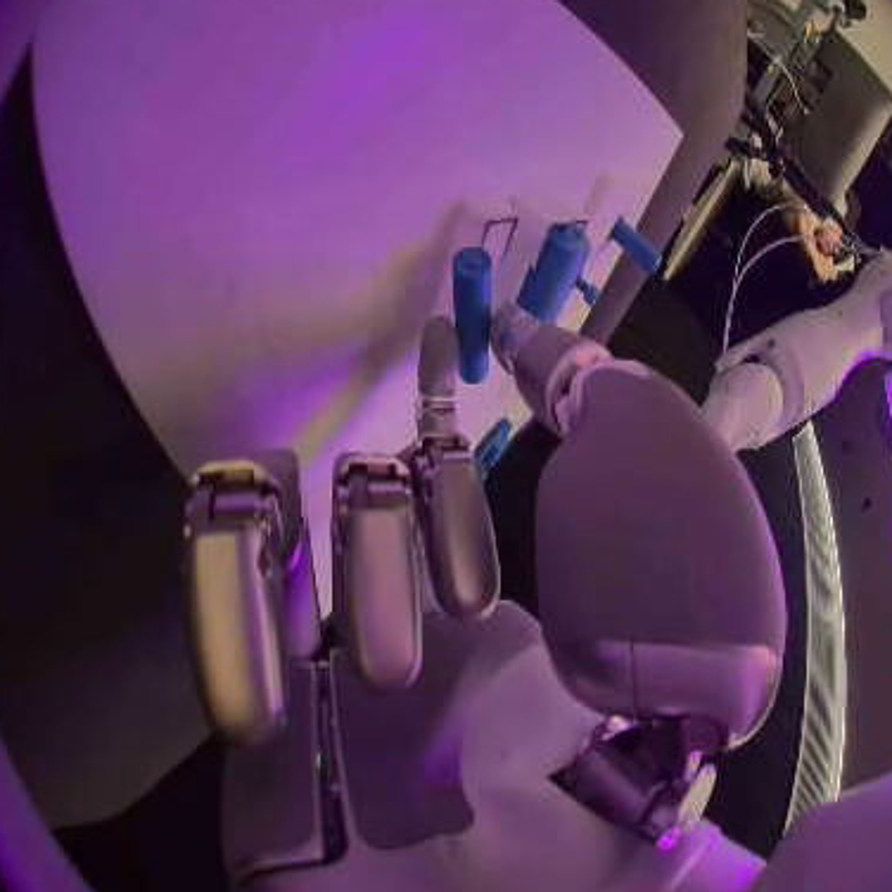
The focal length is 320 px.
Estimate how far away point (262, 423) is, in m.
0.092
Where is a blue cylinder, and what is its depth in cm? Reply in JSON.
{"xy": [561, 257], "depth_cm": 13.5}
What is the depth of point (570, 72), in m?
0.098
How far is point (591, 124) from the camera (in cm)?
13.0
